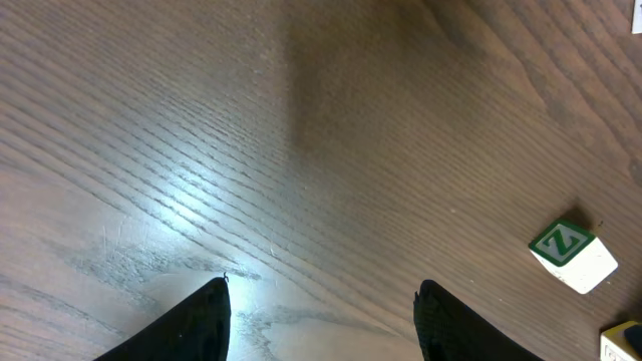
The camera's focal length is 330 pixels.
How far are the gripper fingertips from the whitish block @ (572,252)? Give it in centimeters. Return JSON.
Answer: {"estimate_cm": 19.3}
